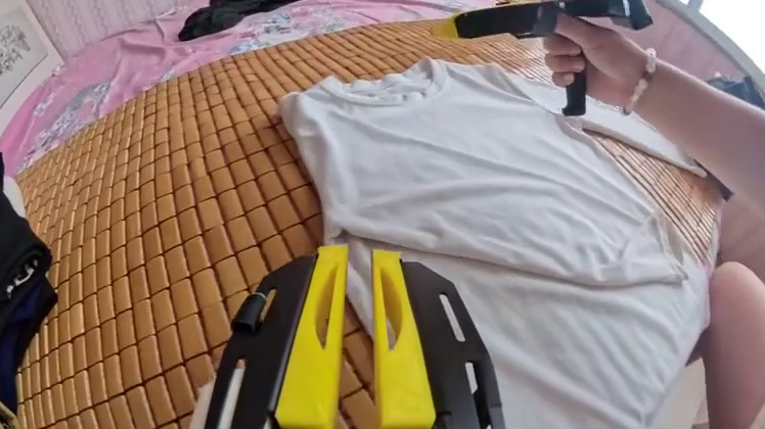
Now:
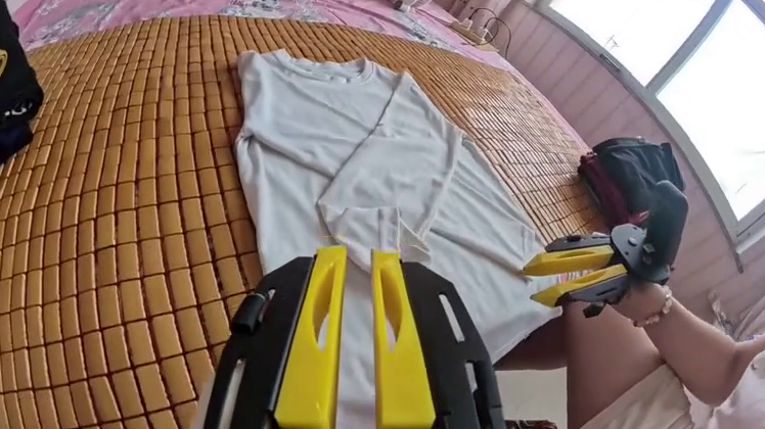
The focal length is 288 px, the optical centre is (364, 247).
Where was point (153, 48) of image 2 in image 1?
[167, 123]
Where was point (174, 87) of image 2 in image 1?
[210, 175]
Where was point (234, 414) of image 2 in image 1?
on the gripper
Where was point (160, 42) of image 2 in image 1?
[172, 112]
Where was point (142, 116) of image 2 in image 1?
[182, 234]
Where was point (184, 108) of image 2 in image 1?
[235, 206]
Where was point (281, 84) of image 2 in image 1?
[347, 127]
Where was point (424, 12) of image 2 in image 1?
out of view
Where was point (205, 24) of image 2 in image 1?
[219, 71]
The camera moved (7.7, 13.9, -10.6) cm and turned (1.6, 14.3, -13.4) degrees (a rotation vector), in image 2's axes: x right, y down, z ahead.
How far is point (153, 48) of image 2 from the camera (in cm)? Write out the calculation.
In image 1: (167, 123)
Lens distortion: too large to triangulate
Estimated depth ≈ 42.9 cm
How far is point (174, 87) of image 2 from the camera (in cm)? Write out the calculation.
In image 1: (210, 175)
Lens distortion: too large to triangulate
Estimated depth ≈ 39.3 cm
